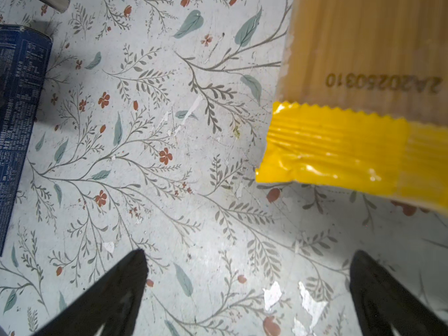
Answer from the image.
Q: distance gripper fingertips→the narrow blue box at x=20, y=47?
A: 13.9 inches
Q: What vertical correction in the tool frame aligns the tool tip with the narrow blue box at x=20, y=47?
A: up: 2.4 inches
